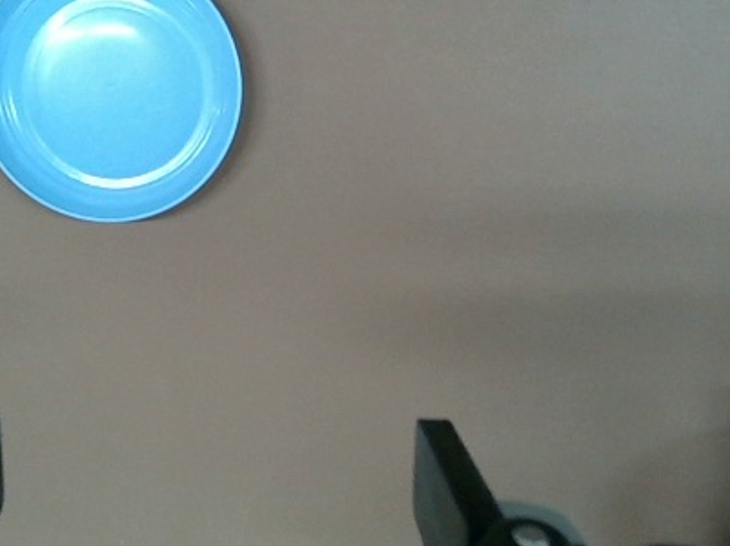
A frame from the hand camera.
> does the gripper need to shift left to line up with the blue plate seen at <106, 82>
yes
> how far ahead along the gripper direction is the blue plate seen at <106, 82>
I'd say 38.1 cm.
